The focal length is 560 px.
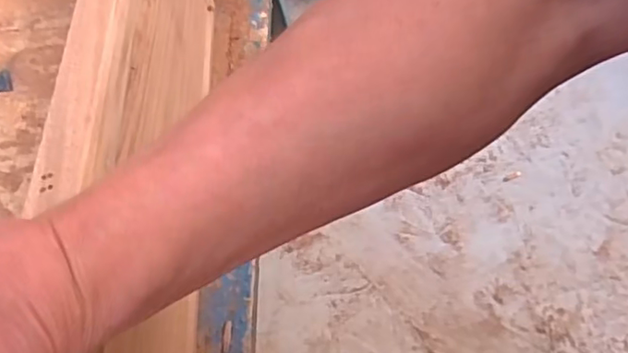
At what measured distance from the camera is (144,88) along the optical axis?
394 millimetres

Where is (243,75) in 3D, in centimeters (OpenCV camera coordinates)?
(-2.7, -3.8, 20.3)

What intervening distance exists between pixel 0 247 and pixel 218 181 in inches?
2.61

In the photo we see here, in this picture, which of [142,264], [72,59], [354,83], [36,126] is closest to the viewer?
[142,264]

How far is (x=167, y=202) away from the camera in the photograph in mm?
167

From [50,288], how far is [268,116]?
86 millimetres

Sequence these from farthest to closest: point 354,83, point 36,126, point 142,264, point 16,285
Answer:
point 36,126, point 354,83, point 142,264, point 16,285

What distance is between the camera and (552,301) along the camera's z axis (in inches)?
43.33

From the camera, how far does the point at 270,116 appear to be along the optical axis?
18.7cm

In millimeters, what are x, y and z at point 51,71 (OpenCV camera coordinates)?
(-223, -89, 439)

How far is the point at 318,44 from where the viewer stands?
0.660 feet

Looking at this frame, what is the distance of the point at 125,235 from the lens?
16.2 centimetres

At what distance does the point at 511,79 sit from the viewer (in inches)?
8.79

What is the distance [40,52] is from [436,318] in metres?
0.876

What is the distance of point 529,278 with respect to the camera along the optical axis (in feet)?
3.743

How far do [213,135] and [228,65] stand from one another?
1.898 ft

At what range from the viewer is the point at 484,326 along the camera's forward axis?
1.081 metres

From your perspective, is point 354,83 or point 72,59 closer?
point 354,83

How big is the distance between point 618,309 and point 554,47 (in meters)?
1.016

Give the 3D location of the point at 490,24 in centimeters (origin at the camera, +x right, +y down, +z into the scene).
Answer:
(6.2, -5.6, 20.8)

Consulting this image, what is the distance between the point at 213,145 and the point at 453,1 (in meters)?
0.102

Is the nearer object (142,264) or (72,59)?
(142,264)
